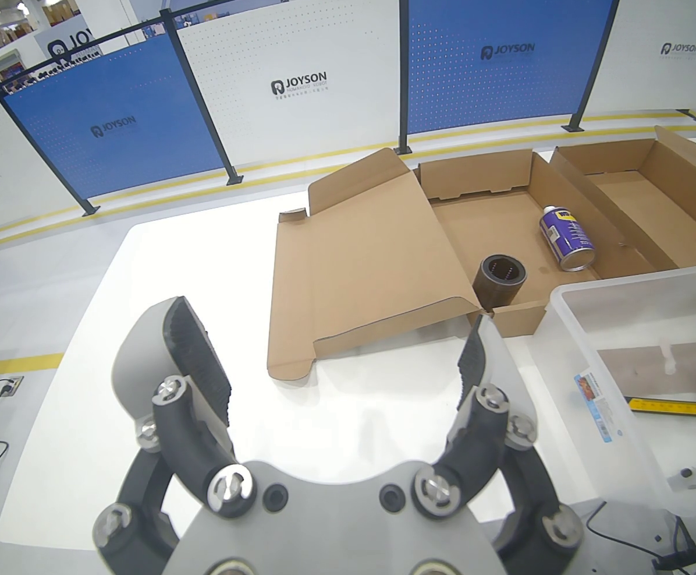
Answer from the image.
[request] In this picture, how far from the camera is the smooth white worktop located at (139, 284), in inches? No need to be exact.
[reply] 19 inches from the camera.
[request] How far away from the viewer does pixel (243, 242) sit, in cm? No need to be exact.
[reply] Pixel (243, 242) sits about 53 centimetres away.
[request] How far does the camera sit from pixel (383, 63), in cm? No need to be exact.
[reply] 195 centimetres or so.
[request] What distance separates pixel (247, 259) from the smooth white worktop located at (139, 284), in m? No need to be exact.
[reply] I'd say 0.21 metres.
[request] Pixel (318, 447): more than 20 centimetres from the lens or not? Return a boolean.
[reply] true
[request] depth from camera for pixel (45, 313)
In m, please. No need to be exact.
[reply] I'd say 1.61 metres.
